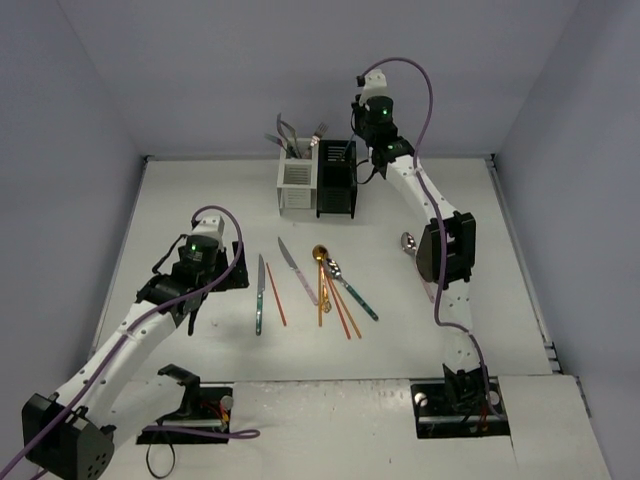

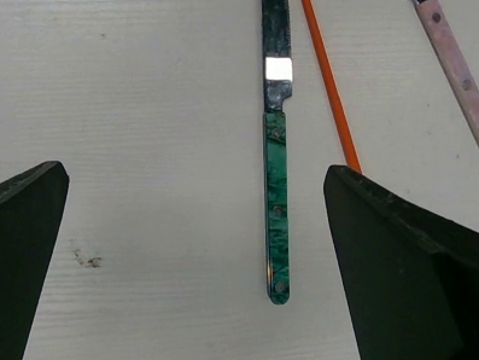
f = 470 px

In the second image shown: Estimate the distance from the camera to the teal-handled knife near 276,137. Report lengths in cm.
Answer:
around 27.6 cm
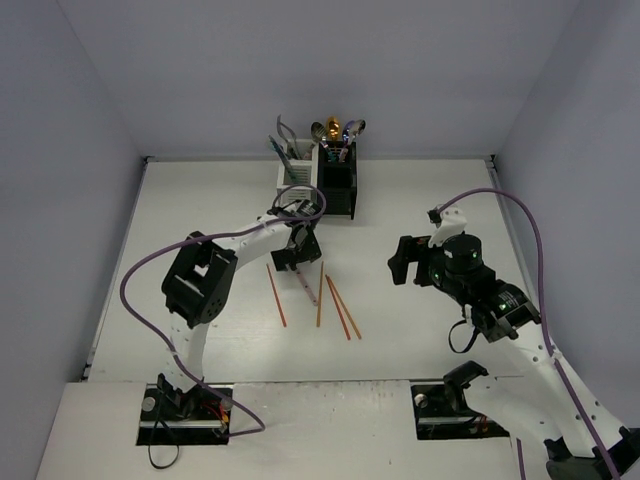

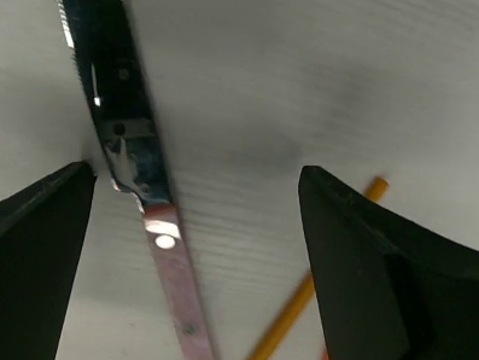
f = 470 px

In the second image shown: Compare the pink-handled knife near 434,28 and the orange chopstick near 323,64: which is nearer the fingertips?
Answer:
the orange chopstick
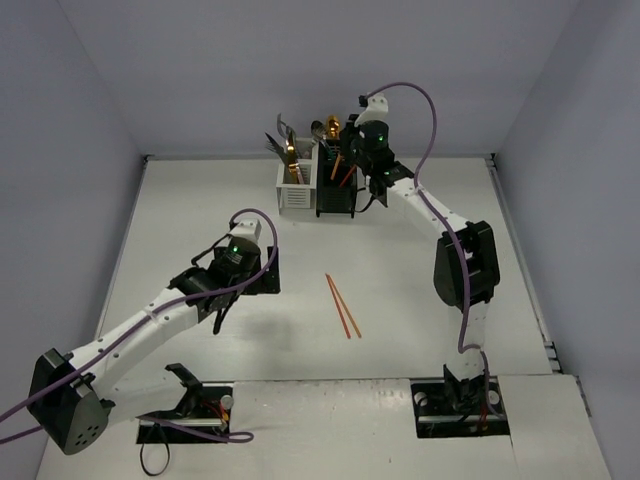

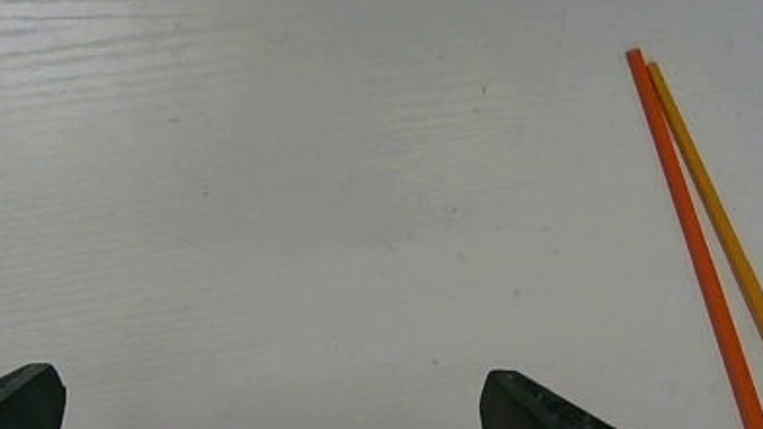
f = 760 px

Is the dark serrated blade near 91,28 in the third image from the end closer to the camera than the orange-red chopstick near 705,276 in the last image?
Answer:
yes
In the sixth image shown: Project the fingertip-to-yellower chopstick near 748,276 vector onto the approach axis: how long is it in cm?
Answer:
around 11.0 cm
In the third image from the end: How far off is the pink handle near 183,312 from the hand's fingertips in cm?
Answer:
around 6.8 cm
